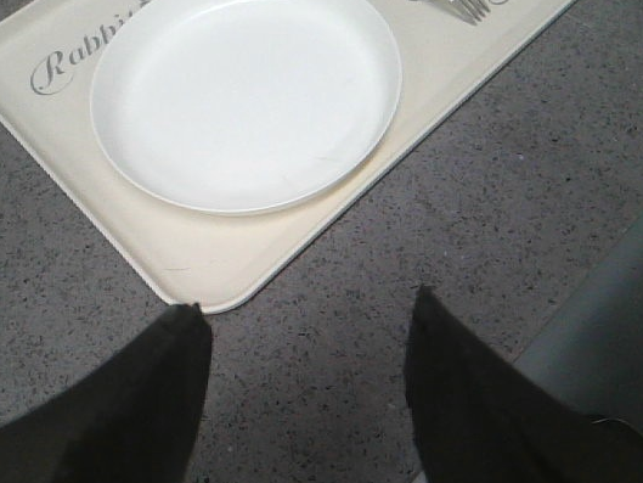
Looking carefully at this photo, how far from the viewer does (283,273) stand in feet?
1.027

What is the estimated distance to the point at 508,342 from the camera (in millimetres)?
289

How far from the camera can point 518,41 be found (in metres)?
0.367

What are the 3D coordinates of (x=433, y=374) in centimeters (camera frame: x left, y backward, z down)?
(-2.0, -10.8, 2.3)

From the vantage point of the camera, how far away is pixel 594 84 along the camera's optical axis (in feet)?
1.152

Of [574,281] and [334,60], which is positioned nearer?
[574,281]

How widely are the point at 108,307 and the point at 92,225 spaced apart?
5.1 centimetres

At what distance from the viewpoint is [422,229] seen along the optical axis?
12.54 inches

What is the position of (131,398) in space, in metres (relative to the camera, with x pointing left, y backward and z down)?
(0.026, -0.083, 0.022)

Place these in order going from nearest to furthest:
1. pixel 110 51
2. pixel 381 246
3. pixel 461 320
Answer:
pixel 461 320 → pixel 381 246 → pixel 110 51

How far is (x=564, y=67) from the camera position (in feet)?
1.175

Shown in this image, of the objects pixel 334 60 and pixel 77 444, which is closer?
pixel 77 444

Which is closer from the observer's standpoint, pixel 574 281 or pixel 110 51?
pixel 574 281

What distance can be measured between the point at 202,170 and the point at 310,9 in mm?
135

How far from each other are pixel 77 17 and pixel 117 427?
400 millimetres

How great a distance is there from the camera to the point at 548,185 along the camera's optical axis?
12.76 inches

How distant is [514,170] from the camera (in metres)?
0.330

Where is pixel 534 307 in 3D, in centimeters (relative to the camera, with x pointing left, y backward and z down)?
(-10.3, -29.6, 3.2)

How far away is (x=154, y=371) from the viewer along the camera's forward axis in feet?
0.299

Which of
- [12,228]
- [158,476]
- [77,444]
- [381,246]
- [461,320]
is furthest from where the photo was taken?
[12,228]

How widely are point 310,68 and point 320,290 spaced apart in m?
0.145

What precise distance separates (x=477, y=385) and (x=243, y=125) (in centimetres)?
28.5

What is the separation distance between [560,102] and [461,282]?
130 millimetres
